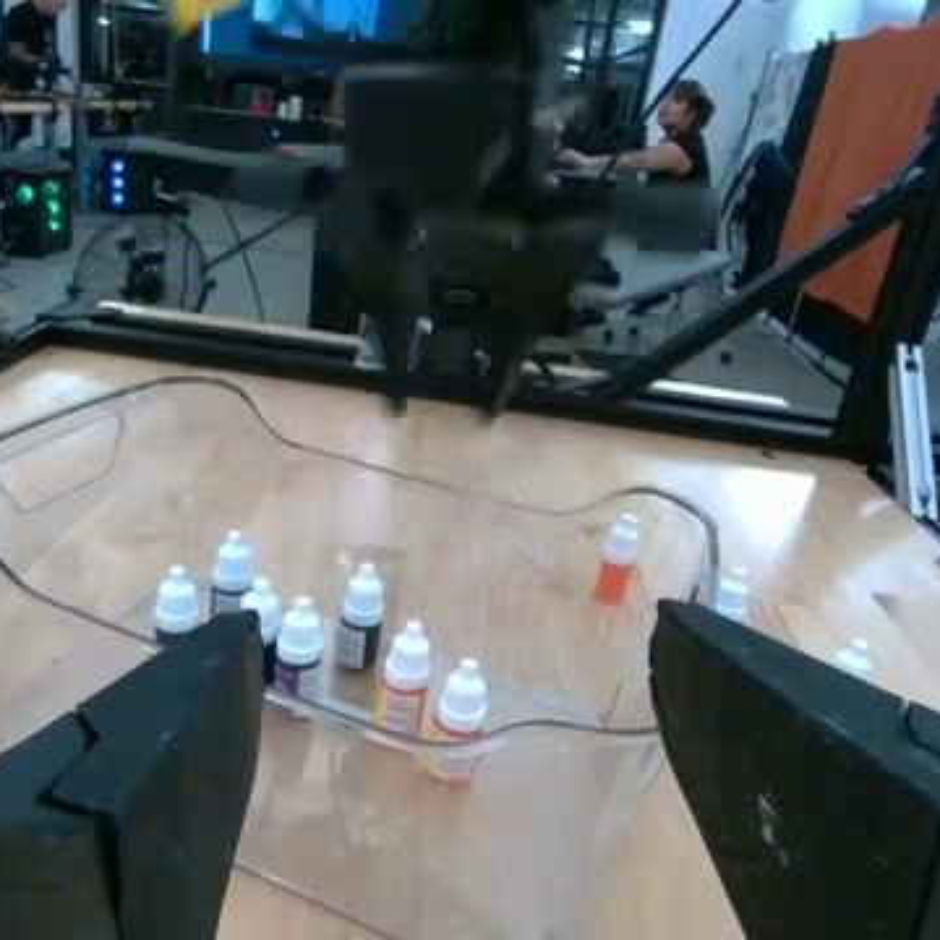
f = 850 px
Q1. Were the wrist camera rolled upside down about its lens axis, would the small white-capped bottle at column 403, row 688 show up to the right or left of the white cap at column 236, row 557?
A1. Left

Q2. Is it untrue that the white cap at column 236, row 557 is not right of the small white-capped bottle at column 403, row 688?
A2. No

